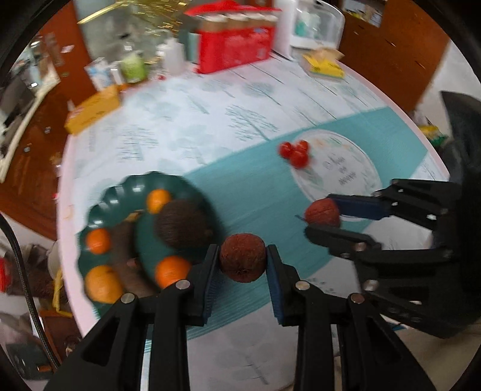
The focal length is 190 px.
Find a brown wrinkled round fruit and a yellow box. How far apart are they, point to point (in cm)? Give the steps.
Brown wrinkled round fruit: at (243, 251), depth ≈ 10.8 cm
Yellow box: at (105, 101), depth ≈ 34.6 cm
Offset in the image plane ≈ 47.7 cm
Depth offset = 34.6 − 10.8 = 23.8 cm
Distance = √(offset in the image plane² + depth offset²) = √(47.7² + 23.8²) = 53.3 cm
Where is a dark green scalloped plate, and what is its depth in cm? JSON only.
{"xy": [124, 198], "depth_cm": 25.4}
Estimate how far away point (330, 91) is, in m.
0.434
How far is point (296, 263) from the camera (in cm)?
23.7
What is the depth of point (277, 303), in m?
0.076
